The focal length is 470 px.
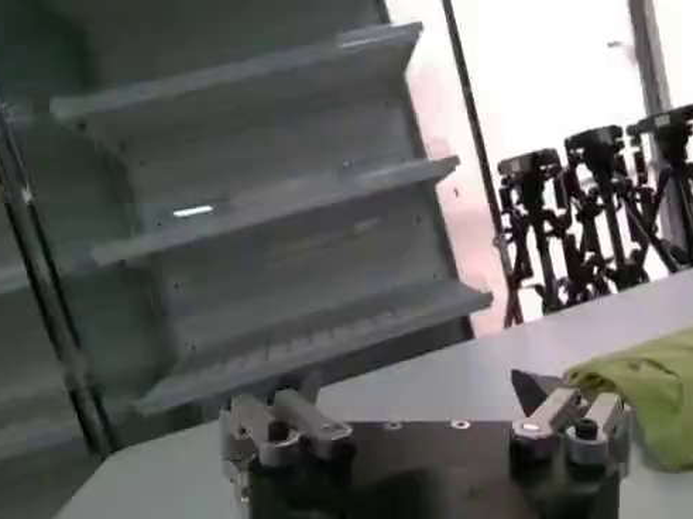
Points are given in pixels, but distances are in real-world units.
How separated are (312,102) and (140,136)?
51.1 centimetres

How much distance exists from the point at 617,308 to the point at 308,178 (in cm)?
105.3

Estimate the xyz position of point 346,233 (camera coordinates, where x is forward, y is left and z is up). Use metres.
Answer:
(1.495, -0.004, 0.083)

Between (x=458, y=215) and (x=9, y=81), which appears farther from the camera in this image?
(x=458, y=215)

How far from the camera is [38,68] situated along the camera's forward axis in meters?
1.15

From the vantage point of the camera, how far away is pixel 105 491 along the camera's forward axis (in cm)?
55.2

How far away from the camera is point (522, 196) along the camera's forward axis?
132.6 centimetres

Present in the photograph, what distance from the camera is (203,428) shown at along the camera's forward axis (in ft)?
2.15

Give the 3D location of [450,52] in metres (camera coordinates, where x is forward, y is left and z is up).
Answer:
(1.625, -0.371, 0.732)

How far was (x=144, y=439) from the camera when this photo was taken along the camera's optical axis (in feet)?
3.70

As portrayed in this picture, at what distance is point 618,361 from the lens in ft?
1.37

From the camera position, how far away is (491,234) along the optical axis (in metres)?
1.59

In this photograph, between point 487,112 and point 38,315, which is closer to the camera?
point 38,315

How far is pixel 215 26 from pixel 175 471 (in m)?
1.34

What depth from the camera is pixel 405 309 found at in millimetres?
1249

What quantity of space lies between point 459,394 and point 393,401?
83 millimetres

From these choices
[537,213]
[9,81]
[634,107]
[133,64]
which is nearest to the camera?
[9,81]

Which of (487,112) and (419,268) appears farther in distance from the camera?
(487,112)

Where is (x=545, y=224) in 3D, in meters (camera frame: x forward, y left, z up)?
(1.315, -0.582, 0.102)

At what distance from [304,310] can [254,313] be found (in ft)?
0.50

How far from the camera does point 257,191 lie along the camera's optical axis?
1490 mm

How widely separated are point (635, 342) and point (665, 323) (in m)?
0.06

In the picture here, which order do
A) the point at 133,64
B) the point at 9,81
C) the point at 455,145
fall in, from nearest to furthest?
the point at 9,81 → the point at 133,64 → the point at 455,145
